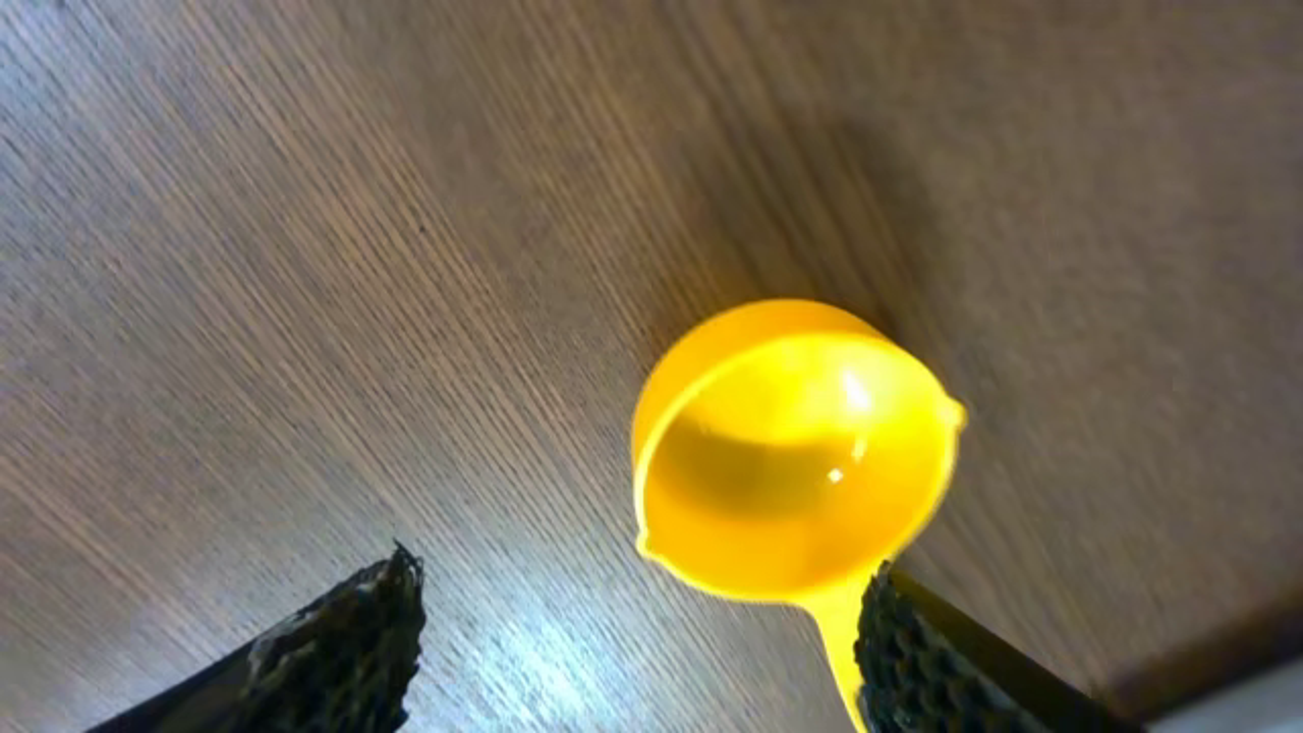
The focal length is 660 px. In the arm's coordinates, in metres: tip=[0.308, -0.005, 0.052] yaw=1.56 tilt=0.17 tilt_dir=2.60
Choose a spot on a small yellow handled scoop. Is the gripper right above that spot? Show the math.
Small yellow handled scoop: at (792, 448)
Going straight down, the gripper lands at: (625, 422)
Gap right in the image ~ 0.040 m
Gap up in the image ~ -0.006 m
Image right, in the arm's axes = (cos(yaw), sin(yaw)) = (cos(1.56), sin(1.56)) = (0.011, 1.000)
Image up, in the arm's axes = (-sin(yaw), cos(yaw)) = (-1.000, 0.011)
Move = gap right * image right + gap up * image up = 0.040 * (0.011, 1.000) + (-0.006) * (-1.000, 0.011) = (0.006, 0.040) m
New position = tip + move = (0.308, -0.005) + (0.006, 0.040) = (0.314, 0.035) m
Length of the move = sqrt(0.006**2 + 0.040**2) = 0.040 m
Lined up (within 0.02 m)? 0.040 >= 0.02, so no
